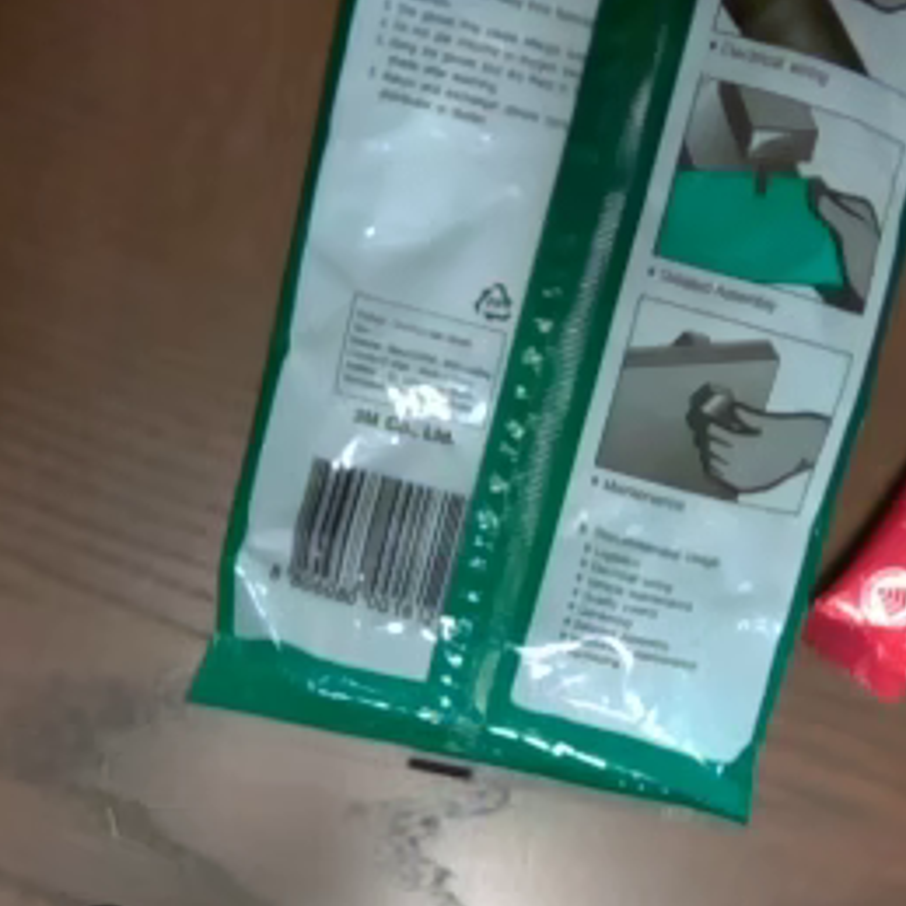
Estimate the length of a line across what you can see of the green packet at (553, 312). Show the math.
True size ≈ 13.1 cm
Edges: (290, 256), (865, 380)
Apparent size = √((865 - 290)² + (380 - 256)²) = 588 px
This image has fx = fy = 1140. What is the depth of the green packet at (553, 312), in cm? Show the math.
Distance from the camera = focal length × true size / apparent size = 1140 × 13.1 / 588 = 25.4 cm
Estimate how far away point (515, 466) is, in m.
0.256
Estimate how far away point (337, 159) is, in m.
0.245
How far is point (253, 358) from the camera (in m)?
0.262
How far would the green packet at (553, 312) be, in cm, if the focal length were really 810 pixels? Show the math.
Distance from the camera = focal length × true size / apparent size = 810 × 13.1 / 588 = 18.0 cm
